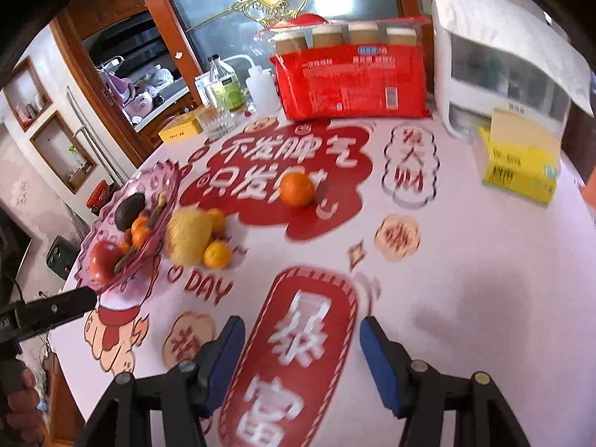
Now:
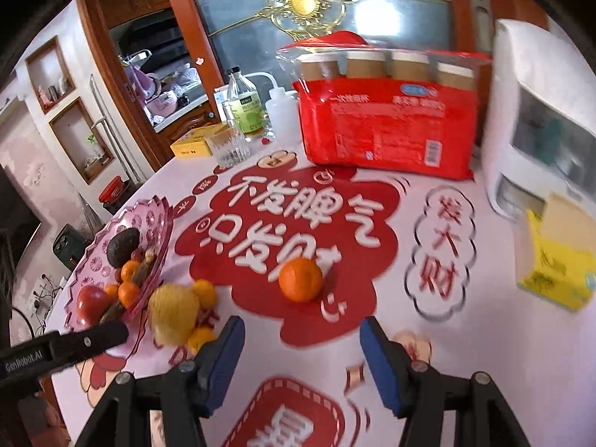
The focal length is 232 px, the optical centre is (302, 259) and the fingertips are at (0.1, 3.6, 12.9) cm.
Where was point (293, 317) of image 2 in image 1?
[295, 220]
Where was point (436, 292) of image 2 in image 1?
[409, 188]
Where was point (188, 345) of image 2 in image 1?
[205, 256]
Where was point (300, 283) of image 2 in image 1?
[298, 190]
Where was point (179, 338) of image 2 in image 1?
[196, 251]
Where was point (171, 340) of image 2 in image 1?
[189, 254]
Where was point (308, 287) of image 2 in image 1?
[305, 193]
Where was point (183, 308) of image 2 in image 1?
[200, 221]
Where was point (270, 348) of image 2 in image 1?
[279, 247]
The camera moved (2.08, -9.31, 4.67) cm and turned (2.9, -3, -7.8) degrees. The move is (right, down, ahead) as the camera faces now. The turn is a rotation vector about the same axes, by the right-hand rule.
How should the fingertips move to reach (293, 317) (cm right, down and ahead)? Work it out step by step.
Same point in image 1: (295, 220)
Lens distortion: small
Corrected for the turn = (295, 220) rotated by (-2.9, 3, 7.8) degrees = (312, 232)
Shift in y = 232 - 317 = -85 px
Pixels from centre = 232 - 259 = -27 px
Depth = (focal length * move down - pixels from centre * move ahead) / shift = (232 * (-9.31) - (-27) * 4.67) / (-85) = (-2159.92 - (-126.09)) / (-85) = -2033.83 / (-85) = 23.9 cm
Right of the camera = (x - centre x) * depth / focal length = (293 - 302) * 23.9 / 232 = -0.9 cm
Down from the camera = (y - centre y) * depth / focal length = (317 - 259) * 23.9 / 232 = 6.0 cm
Offset = (right, down, depth) - fingertips = (-0.9, 6.0, 23.9) - (0.1, 3.6, 12.9) = (-1.0, 2.4, 11.0) cm
Between the fingers? no
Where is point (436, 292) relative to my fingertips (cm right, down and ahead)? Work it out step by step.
Same point in image 1: (409, 188)
Lens distortion: too large to triangulate
Depth by eye ≈ 21.8 cm
Right of the camera ≈ 14.4 cm
Down from the camera ≈ 3.6 cm
Offset = (right, down, depth) - fingertips = (14.4, 3.6, 21.8) - (0.1, 3.6, 12.9) = (14.3, 0.0, 8.9) cm
Between the fingers? no
